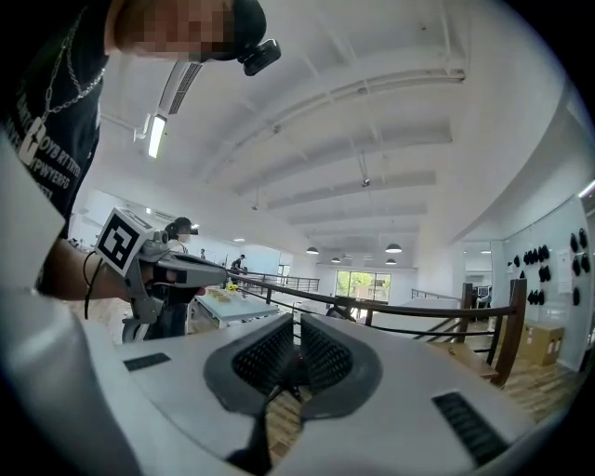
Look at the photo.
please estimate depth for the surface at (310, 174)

Roughly 3.40m

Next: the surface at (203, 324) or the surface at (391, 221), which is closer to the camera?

The surface at (203, 324)

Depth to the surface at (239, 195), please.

Roughly 4.43m

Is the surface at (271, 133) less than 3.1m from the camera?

Yep

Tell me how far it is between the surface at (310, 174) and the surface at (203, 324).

Roughly 4.05m

